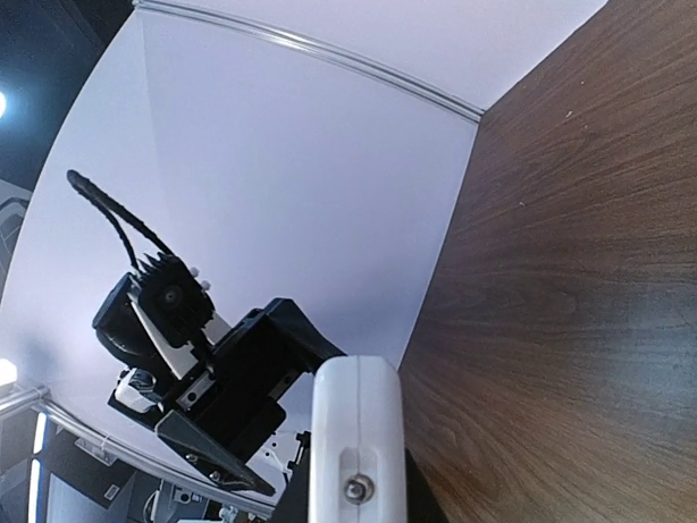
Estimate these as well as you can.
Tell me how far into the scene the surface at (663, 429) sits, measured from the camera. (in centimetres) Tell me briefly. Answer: Roughly 17.0 centimeters.
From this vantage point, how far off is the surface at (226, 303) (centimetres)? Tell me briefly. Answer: It's 74.8 centimeters away.
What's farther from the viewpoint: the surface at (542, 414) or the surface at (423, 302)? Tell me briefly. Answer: Farther: the surface at (423, 302)
